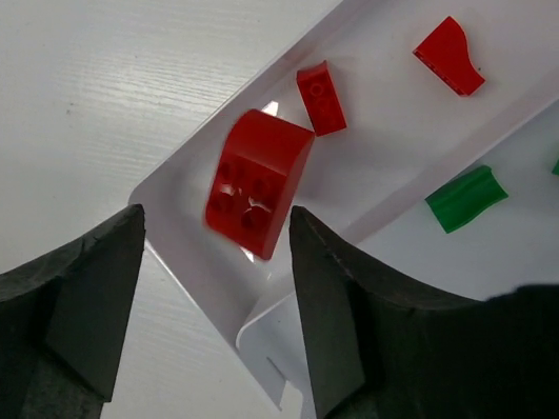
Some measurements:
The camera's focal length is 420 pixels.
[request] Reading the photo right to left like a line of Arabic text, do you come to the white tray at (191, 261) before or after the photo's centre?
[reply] after
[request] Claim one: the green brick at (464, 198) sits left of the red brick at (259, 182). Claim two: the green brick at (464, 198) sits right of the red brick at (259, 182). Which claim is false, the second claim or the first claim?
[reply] the first claim
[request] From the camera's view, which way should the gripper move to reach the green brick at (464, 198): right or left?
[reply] right
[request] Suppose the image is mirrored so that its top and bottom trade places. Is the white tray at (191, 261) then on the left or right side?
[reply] left
